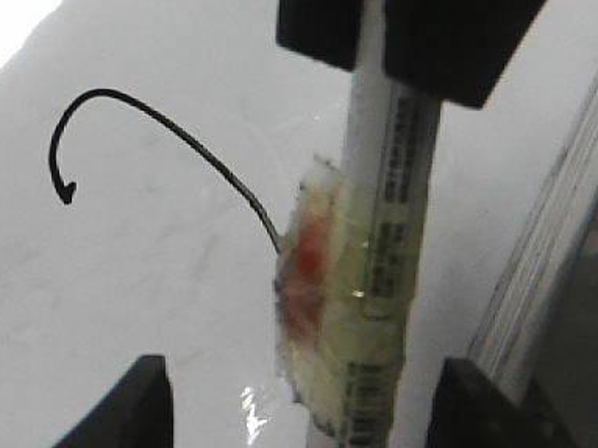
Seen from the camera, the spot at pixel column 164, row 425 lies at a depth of 10.8 centimeters.
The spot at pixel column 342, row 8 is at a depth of 11.5 centimeters.
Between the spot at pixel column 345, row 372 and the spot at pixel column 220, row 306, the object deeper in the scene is the spot at pixel column 220, row 306.
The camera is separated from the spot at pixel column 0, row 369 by 21.3 centimeters.
